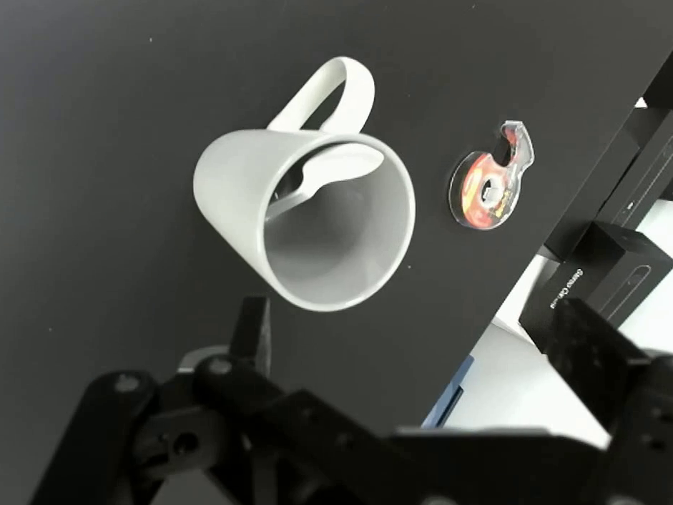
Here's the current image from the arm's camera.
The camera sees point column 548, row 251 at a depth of 760 mm.
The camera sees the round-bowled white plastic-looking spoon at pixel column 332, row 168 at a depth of 240 mm.
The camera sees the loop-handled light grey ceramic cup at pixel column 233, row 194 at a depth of 247 mm.
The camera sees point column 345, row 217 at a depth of 305 mm.
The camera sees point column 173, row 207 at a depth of 328 mm.
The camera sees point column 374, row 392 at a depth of 468 mm.
